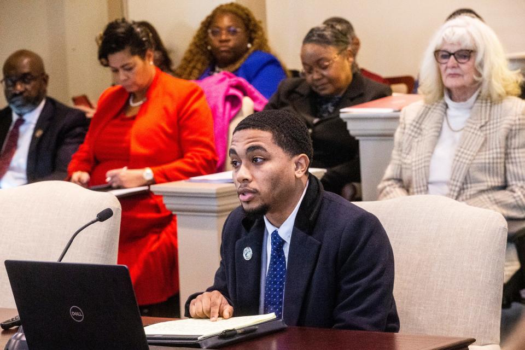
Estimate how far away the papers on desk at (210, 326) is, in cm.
306.7
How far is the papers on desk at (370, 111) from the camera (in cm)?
655.5
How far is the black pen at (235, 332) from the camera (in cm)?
291.1
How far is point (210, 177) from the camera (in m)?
6.03
